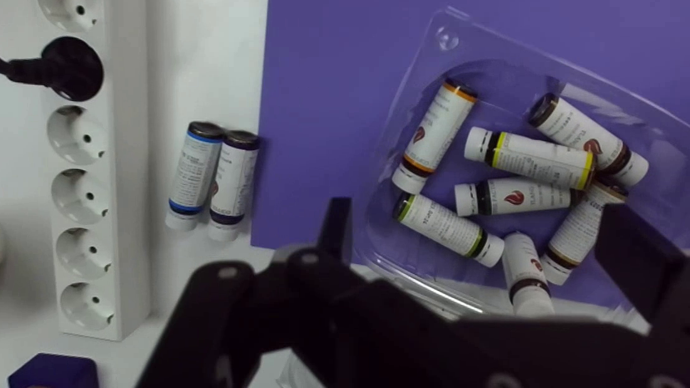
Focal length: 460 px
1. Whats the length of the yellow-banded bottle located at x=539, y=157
In the real world, the longest dimension of the yellow-banded bottle located at x=539, y=157 is about 7.8cm.
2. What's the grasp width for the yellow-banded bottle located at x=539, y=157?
The breadth of the yellow-banded bottle located at x=539, y=157 is about 2.3cm.
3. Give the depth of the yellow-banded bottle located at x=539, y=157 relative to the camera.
From where the picture was taken, the yellow-banded bottle located at x=539, y=157 is about 28.1cm away.
